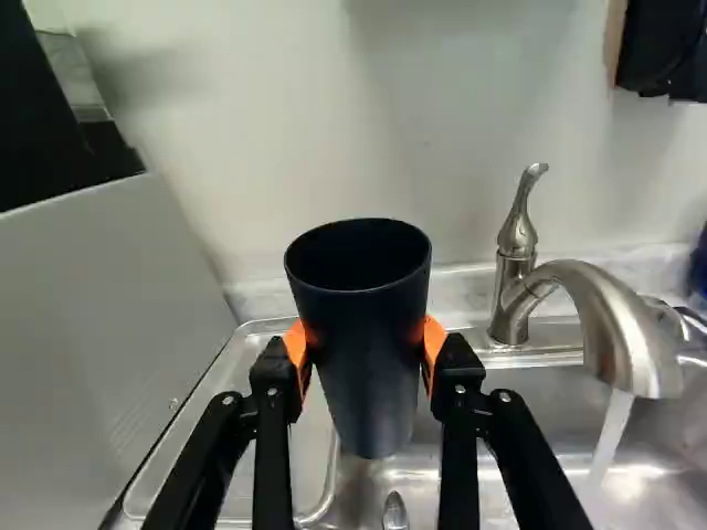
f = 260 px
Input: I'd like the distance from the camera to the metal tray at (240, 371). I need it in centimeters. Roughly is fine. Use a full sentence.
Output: From where the picture was taken, the metal tray at (240, 371) is about 46 centimeters away.
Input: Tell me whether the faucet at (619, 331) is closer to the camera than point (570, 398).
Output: Yes.
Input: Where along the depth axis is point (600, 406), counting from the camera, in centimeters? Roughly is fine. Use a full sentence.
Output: Relative to the camera, point (600, 406) sits at a depth of 40 centimeters.
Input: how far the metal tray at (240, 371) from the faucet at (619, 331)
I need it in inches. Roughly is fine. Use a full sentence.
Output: A string stretched from the metal tray at (240, 371) to the faucet at (619, 331) would measure 20 inches.
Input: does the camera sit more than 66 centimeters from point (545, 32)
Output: No.
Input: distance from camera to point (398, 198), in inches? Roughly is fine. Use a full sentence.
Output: The estimated depth of point (398, 198) from the camera is 17 inches.
